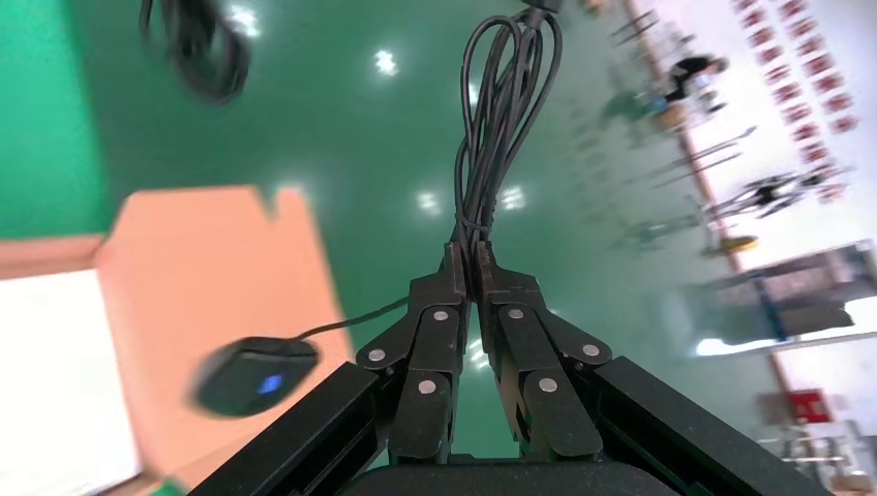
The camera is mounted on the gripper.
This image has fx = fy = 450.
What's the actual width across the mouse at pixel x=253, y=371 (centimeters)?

11.0 cm

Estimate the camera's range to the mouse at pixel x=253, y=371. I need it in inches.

19.1 in

